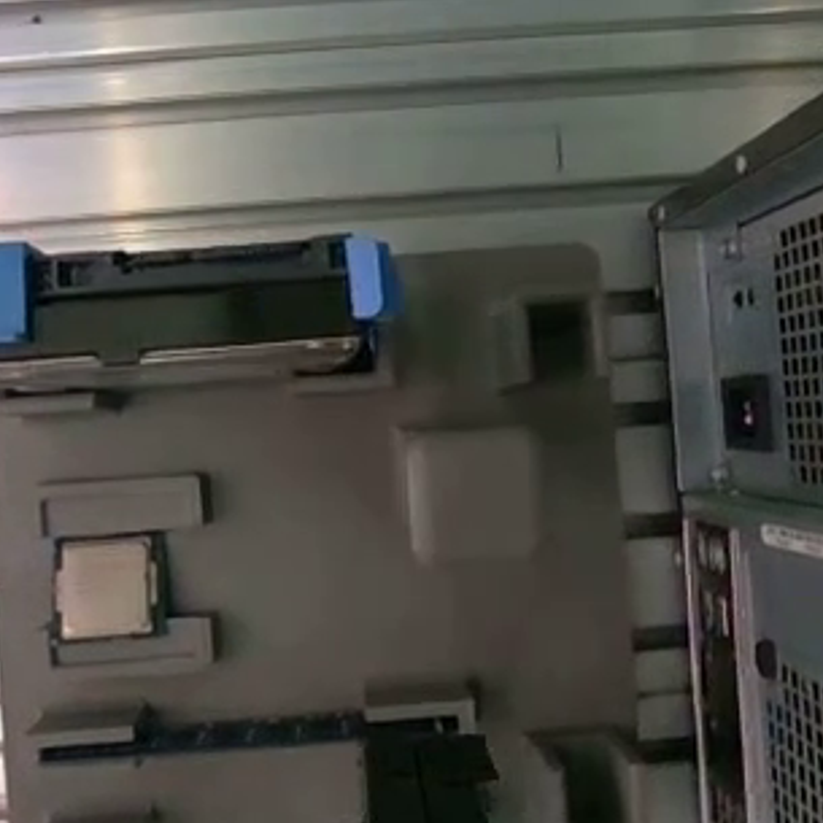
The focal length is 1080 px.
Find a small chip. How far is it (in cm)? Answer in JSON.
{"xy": [106, 581], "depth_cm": 35.7}
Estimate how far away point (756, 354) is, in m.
0.333
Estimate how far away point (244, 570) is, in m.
0.366
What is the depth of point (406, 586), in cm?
36.9
